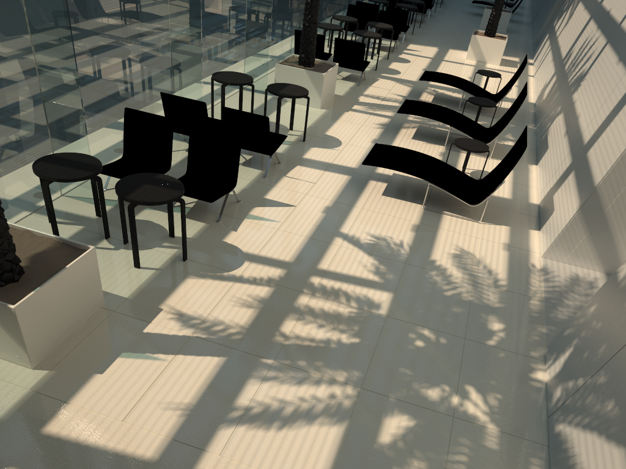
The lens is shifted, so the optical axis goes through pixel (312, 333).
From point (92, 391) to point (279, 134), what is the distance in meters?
5.42

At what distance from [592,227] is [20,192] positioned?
672cm

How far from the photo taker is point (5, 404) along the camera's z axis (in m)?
4.10

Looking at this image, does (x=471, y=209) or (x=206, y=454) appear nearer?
(x=206, y=454)

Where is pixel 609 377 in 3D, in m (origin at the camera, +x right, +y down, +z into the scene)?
(2.24, 0.33, 4.03)

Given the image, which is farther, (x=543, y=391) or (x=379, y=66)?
(x=379, y=66)

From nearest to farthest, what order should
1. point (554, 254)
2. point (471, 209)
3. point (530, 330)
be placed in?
point (530, 330) → point (554, 254) → point (471, 209)

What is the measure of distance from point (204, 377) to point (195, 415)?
1.42 feet

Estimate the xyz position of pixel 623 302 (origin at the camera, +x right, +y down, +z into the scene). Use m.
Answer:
(2.54, -0.25, 4.37)

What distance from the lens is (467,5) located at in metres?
24.6

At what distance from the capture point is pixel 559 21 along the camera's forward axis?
1532 centimetres

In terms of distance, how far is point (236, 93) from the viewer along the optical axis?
34.8ft

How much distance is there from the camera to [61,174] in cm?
544

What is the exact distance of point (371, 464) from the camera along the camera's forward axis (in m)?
4.07

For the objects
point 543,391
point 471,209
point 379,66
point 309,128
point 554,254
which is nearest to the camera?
point 543,391

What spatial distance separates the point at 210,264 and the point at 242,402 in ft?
6.84

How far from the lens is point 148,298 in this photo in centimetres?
531

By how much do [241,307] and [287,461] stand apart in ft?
6.26

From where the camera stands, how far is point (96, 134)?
6.97m

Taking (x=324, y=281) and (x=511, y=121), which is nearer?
(x=324, y=281)

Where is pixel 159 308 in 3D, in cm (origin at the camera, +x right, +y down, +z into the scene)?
(-150, -25, 521)

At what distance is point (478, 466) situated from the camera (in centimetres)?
418

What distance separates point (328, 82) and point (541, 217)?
5268 millimetres
